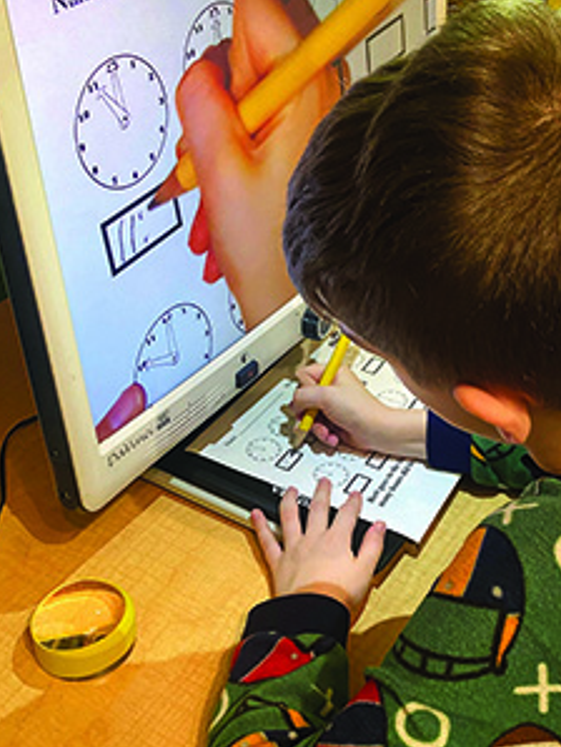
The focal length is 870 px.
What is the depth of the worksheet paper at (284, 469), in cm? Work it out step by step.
Endpoints: (259, 397), (451, 495)
Actual size ≈ 20.5 cm
Size in pixels = √((451 - 259)² + (495 - 397)²) = 216 px
Depth = focal length · actual size / size in pixels = 870 · 20.5 / 216 = 82.6 cm
